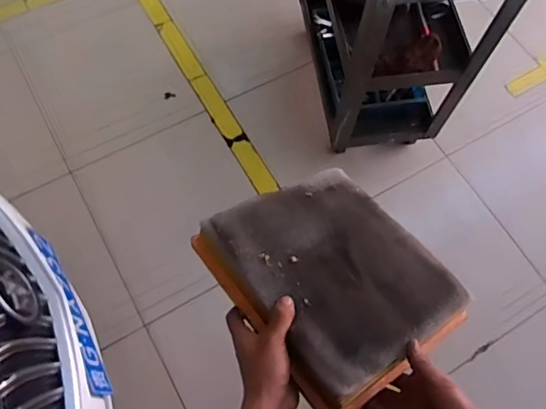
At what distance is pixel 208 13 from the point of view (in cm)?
203.6

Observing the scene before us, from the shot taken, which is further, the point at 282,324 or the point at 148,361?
the point at 148,361

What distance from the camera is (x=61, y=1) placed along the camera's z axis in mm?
2102

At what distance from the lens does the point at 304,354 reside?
524 millimetres

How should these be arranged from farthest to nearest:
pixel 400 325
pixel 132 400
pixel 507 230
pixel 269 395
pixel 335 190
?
1. pixel 507 230
2. pixel 132 400
3. pixel 335 190
4. pixel 400 325
5. pixel 269 395

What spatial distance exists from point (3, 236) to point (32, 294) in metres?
0.18

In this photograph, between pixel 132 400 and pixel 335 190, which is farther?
pixel 132 400

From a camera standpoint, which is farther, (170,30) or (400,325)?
(170,30)

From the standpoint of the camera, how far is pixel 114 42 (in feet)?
6.57

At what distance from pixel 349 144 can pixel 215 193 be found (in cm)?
52.0

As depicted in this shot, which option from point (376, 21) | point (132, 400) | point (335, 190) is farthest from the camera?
point (132, 400)

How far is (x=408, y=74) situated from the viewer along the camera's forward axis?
135.3 cm

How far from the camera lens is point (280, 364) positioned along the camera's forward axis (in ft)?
1.68

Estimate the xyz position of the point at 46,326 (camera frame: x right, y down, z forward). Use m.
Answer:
(-0.475, 0.255, 1.042)

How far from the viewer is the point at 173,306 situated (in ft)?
5.29

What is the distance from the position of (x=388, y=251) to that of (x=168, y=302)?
3.688ft

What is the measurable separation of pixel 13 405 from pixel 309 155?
3.965ft

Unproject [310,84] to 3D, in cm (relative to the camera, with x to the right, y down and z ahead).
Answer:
(14.2, -45.1, 181.8)

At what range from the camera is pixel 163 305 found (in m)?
1.61

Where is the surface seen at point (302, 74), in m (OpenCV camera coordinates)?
(0.111, -0.497, 1.837)

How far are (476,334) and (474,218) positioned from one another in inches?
17.84

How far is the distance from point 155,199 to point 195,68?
0.57 meters

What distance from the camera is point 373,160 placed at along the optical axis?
1794mm
